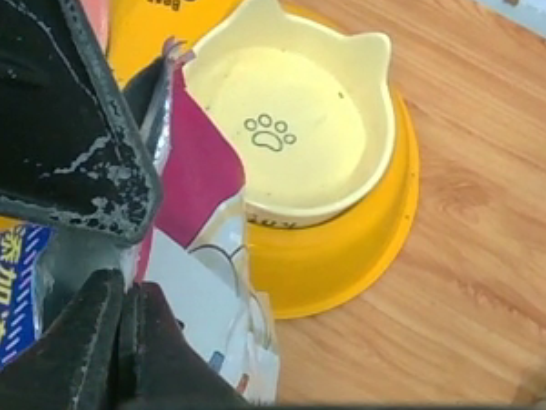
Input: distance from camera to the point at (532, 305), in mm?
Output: 519 millimetres
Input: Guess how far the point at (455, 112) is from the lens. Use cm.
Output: 54.7 centimetres
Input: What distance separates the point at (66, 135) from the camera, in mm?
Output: 126 millimetres
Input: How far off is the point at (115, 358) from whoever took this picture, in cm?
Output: 10.5 centimetres
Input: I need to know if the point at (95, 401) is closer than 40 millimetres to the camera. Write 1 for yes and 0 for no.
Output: 0
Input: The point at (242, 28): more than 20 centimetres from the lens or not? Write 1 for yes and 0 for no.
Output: 1
